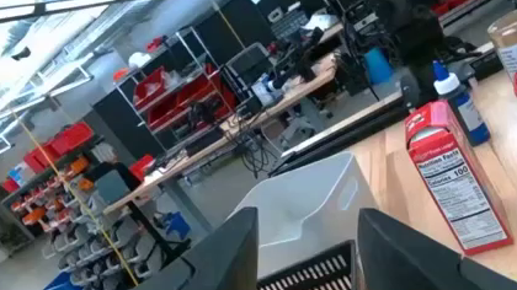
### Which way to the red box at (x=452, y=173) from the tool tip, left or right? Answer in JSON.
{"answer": "right"}

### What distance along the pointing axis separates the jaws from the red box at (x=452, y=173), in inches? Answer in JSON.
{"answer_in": 8.0}

